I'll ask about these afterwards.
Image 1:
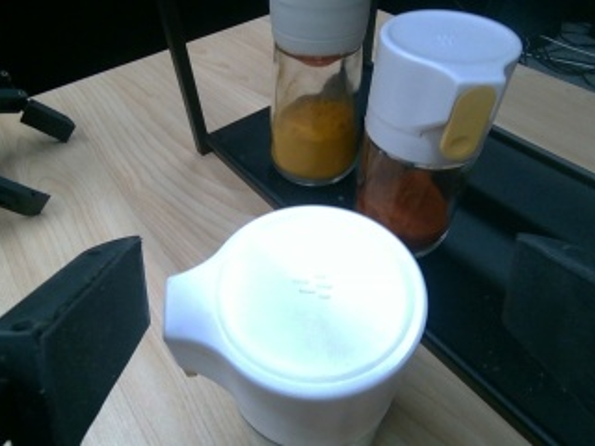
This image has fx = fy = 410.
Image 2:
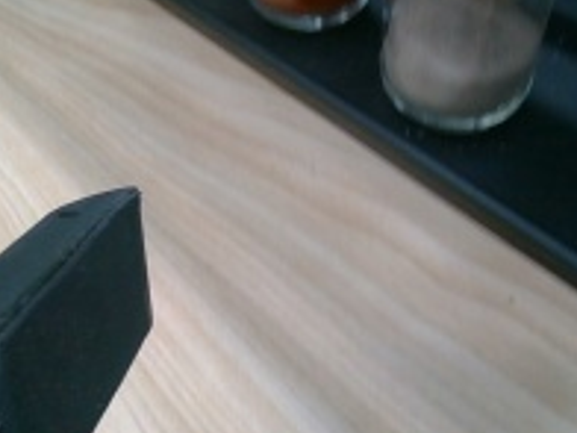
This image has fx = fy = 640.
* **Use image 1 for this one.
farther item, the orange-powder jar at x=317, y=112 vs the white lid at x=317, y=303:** The orange-powder jar.
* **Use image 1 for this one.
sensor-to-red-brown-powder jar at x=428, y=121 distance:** 17 centimetres.
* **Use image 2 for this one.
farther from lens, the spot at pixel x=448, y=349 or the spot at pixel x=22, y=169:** The spot at pixel x=22, y=169.
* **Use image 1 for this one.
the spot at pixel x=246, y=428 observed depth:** 20 centimetres.
